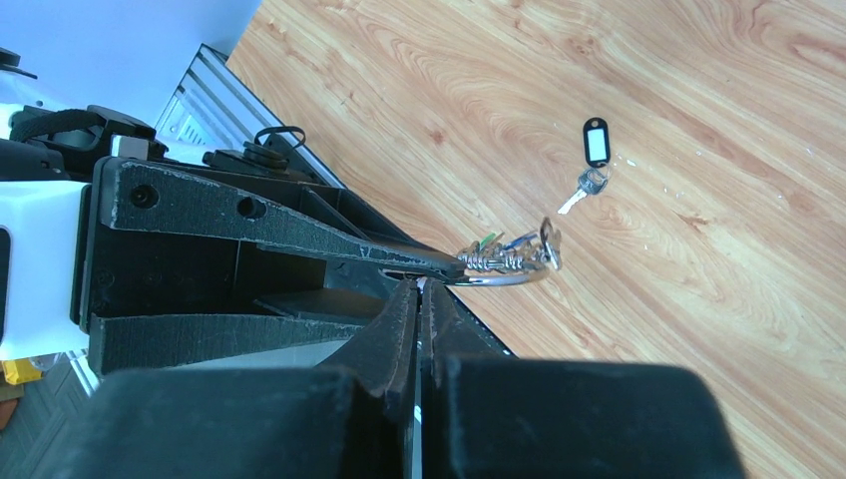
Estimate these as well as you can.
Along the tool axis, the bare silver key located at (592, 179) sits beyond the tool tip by 8.7 in.
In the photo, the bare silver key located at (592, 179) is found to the right of the gripper.
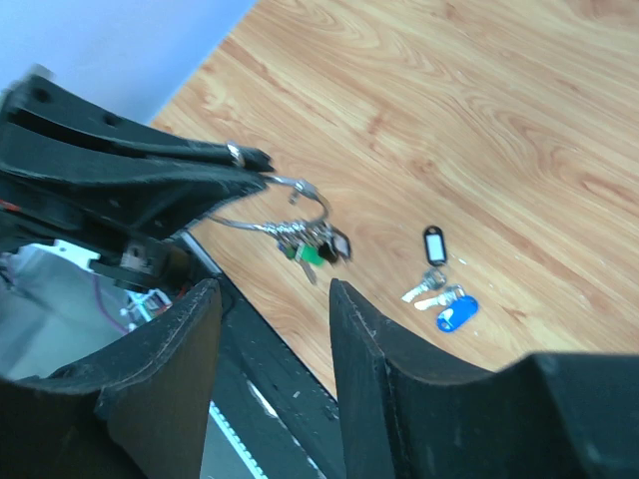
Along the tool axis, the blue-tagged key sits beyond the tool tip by 6.0 in.
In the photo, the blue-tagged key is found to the right of the gripper.
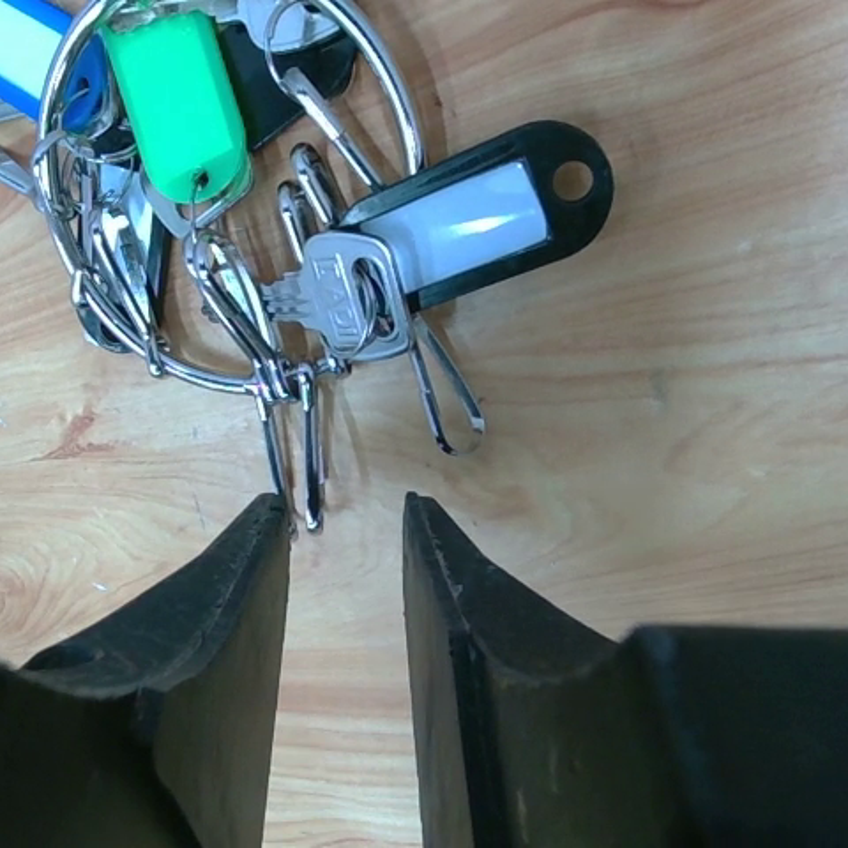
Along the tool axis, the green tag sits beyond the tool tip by 2.2 in.
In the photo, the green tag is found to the left of the gripper.
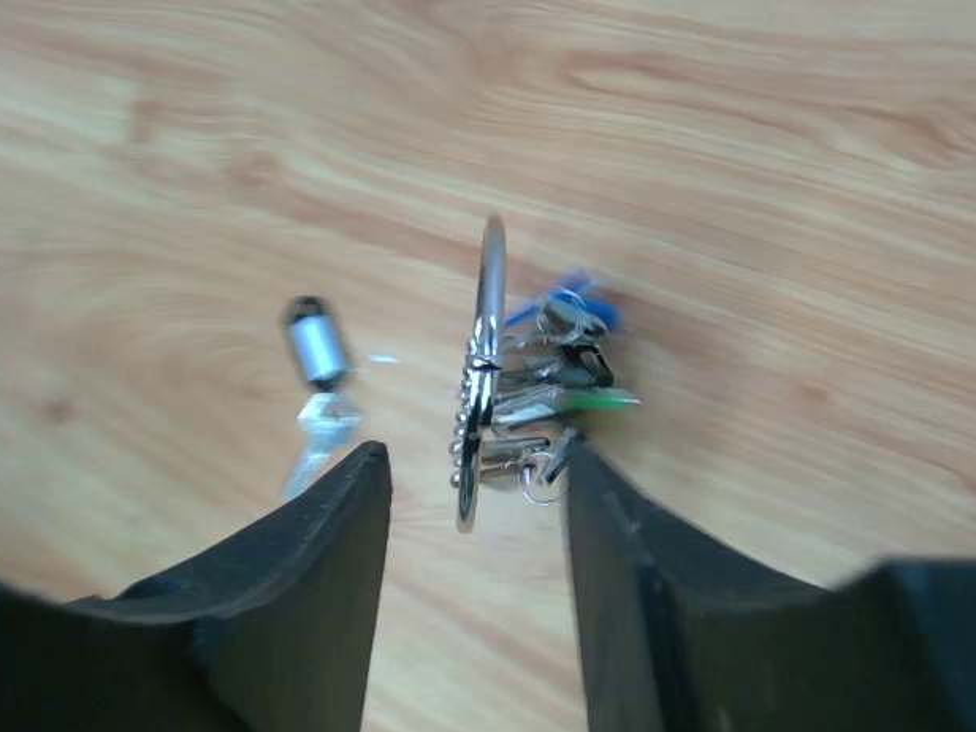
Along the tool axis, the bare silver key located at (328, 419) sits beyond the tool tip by 3.9 in.
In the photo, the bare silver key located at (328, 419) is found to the left of the gripper.
